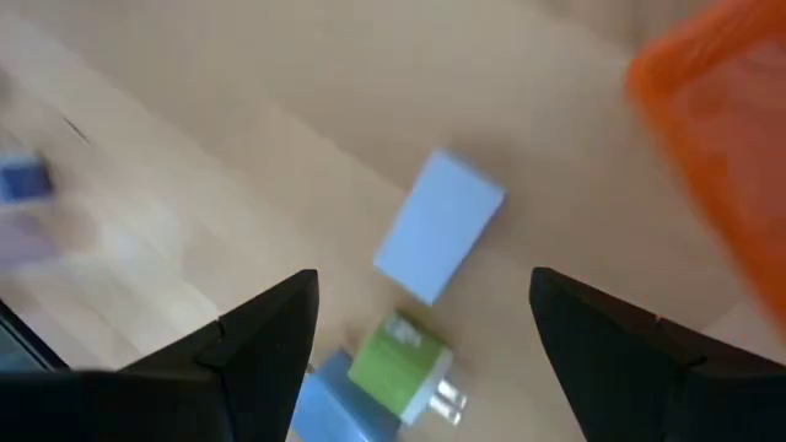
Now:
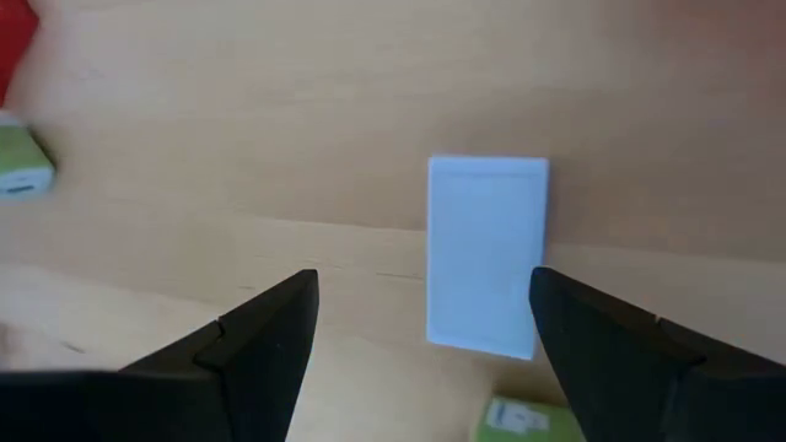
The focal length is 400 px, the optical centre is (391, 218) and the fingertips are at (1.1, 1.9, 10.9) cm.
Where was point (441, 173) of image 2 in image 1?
[436, 168]
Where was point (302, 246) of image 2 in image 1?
[316, 159]
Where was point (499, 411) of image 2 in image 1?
[394, 323]
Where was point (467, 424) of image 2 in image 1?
[368, 321]
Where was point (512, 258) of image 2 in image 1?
[451, 244]
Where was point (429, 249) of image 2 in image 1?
[403, 210]
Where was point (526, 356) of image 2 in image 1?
[429, 300]
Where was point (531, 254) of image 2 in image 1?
[463, 248]
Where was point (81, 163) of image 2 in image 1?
out of view
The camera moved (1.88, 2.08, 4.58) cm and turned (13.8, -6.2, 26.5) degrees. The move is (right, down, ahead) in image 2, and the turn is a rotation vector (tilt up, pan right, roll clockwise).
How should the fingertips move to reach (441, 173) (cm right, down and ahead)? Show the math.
In image 1: (436, 168)
Lens distortion: small
Without the rotation = (436, 168) rotated by (-13.8, 6.2, -26.5) degrees = (473, 236)
Disparity in y = 236 - 173 = 63 px
Pixels from centre = 236 - 218 = 18 px
Depth = (focal length * move down - pixels from centre * move ahead) / disparity = (400 * 2.08 - 18 * 4.58) / 63 = (832 - 82.44) / 63 = 749.56 / 63 = 11.9 cm
Right of the camera = (x - centre x) * depth / focal length = (441 - 391) * 11.9 / 400 = 1.5 cm
Down from the camera = (y - centre y) * depth / focal length = (173 - 218) * 11.9 / 400 = -1.3 cm
Offset = (right, down, depth) - fingertips = (1.5, -1.3, 11.9) - (1.1, 1.9, 10.9) = (0.4, -3.2, 1.0) cm
Would the fingertips close on that exact spot? no
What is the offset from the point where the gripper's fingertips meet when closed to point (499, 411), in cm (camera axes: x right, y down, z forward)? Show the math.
In image 1: (394, 323)
Lens distortion: small
Without the rotation = (394, 323) rotated by (-13.8, 6.2, -26.5) degrees = (514, 409)
Disparity in x = 514 - 499 = 15 px
Pixels from centre = 514 - 391 = 123 px
Depth = (focal length * move right - pixels from centre * move ahead) / disparity = (400 * 1.88 - 123 * 4.58) / 15 = (752 - 563.34) / 15 = 188.66 / 15 = 12.6 cm
Right of the camera = (x - centre x) * depth / focal length = (499 - 391) * 12.6 / 400 = 3.4 cm
Down from the camera = (y - centre y) * depth / focal length = (411 - 218) * 12.6 / 400 = 6.1 cm
Offset = (right, down, depth) - fingertips = (3.4, 6.1, 12.6) - (1.1, 1.9, 10.9) = (2.3, 4.2, 1.7) cm
Would the fingertips close on that exact spot? no
